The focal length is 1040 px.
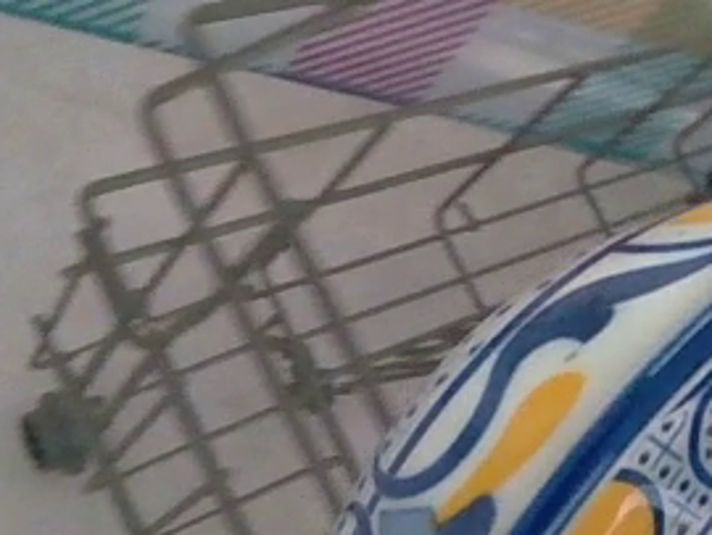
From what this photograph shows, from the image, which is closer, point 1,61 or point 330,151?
point 1,61

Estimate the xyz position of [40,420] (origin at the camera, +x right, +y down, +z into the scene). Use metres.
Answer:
(-0.125, 0.061, 0.404)

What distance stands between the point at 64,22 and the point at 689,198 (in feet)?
1.289

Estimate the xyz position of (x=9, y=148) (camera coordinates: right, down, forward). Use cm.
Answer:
(-16.4, -5.5, 49.1)

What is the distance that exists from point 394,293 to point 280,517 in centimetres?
14.4

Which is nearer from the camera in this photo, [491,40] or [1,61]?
[1,61]

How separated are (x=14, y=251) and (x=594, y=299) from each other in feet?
1.397

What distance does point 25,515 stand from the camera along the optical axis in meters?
0.416

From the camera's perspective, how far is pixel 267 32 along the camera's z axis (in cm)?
57.7

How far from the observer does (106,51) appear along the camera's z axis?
542 mm

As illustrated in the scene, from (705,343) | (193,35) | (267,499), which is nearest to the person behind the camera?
(705,343)

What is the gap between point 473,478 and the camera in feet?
0.236

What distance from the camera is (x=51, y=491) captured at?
42.5 centimetres

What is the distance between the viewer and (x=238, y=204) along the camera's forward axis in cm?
53.7

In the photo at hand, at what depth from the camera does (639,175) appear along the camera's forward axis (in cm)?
67.7

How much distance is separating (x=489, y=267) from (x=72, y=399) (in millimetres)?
247

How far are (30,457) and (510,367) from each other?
386mm

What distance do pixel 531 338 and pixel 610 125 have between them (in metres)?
0.623

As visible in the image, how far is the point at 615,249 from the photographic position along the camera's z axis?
9.0 cm

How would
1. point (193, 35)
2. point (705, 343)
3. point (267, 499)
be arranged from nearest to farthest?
point (705, 343) → point (267, 499) → point (193, 35)

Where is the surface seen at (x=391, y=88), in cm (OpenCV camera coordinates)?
(2.1, -10.5, 63.2)

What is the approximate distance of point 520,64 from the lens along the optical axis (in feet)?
2.049
